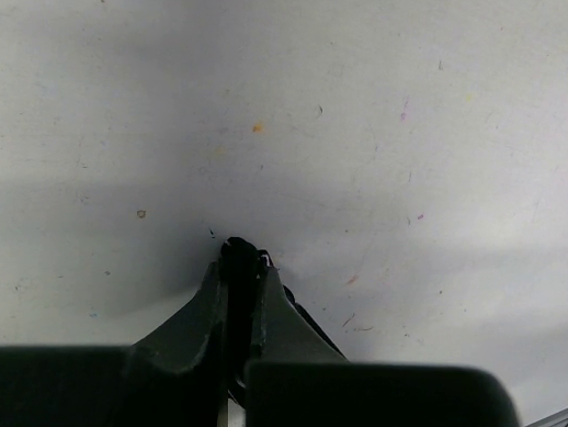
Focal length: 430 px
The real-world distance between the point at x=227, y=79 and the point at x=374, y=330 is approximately 16.1 centimetres.
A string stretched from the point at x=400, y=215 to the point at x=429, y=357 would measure 13.7 centimetres.
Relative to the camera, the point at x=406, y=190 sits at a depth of 18.0 centimetres.
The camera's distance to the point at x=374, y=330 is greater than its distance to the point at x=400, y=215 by 4.1 centimetres.
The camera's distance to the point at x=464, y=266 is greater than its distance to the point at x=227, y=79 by 11.7 centimetres.
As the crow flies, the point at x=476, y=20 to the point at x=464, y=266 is 13.2 centimetres.
